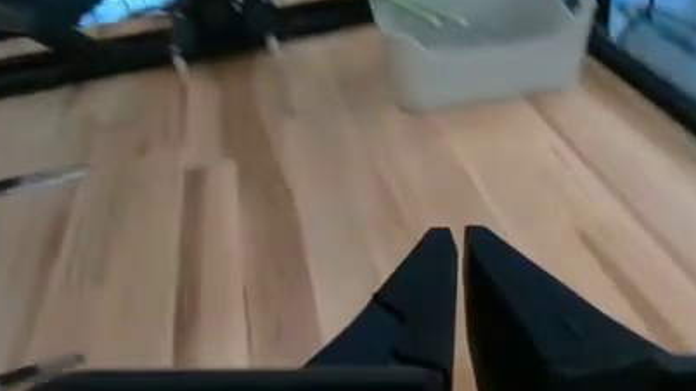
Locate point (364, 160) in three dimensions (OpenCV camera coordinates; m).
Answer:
(0.015, -0.030, 0.472)

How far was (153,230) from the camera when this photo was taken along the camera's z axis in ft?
1.45

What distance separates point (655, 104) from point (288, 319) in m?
0.36

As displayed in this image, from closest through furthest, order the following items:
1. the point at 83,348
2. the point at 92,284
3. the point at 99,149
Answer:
1. the point at 83,348
2. the point at 92,284
3. the point at 99,149

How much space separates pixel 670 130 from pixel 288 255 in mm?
323

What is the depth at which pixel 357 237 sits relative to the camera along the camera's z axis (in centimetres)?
40.2

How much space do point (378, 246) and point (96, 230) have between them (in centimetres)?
22.1

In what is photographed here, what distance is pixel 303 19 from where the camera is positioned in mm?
681

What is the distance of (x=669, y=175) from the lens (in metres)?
0.40

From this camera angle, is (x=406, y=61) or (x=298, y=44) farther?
(x=298, y=44)

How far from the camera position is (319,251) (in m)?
0.40

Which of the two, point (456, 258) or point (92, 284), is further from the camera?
point (92, 284)

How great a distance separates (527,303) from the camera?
0.07 metres

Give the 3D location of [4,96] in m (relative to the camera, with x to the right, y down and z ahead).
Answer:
(-0.381, -0.112, 0.656)

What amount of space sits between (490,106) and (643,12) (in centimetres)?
244.7

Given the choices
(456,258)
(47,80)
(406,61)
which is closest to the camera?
(456,258)

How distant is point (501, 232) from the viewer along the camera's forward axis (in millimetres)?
382

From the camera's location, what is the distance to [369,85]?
0.57m

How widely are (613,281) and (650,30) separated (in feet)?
8.23

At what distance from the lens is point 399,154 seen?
1.537 ft

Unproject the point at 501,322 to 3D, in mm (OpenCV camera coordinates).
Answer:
(20, 17, 73)

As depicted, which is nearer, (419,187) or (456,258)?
(456,258)

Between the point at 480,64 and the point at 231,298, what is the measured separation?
0.28 metres
